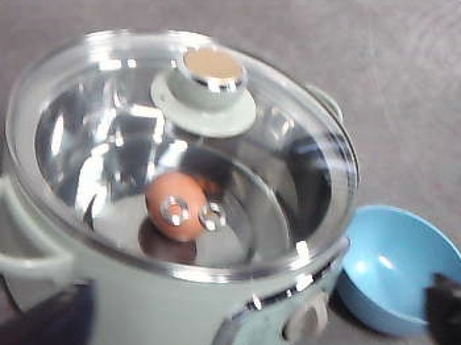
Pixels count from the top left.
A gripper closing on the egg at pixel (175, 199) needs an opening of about 1.6 inches.
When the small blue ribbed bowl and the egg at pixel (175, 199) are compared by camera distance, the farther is the small blue ribbed bowl.
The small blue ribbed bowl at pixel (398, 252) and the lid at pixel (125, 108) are 10.5 inches apart.
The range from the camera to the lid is 18.0 inches.
